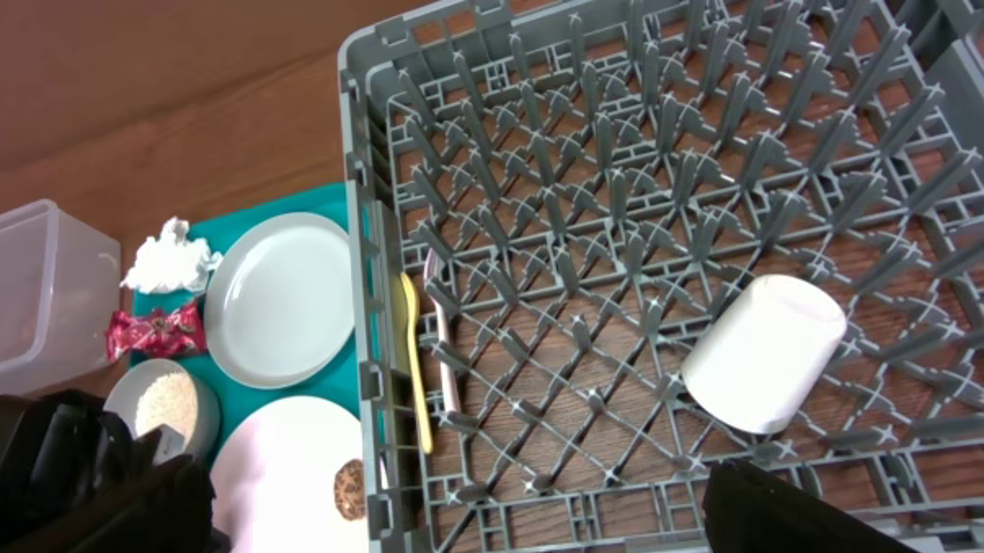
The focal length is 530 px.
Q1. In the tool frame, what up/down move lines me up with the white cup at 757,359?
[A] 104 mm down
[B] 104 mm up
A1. [A]

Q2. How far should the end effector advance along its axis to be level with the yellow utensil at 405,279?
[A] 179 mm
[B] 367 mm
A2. [B]

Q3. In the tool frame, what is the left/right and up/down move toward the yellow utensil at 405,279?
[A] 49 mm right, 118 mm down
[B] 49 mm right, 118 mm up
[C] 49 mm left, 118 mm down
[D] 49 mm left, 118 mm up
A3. [C]

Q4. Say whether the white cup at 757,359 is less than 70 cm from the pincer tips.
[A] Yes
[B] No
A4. [A]

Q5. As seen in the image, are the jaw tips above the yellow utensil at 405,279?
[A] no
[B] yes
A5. [A]

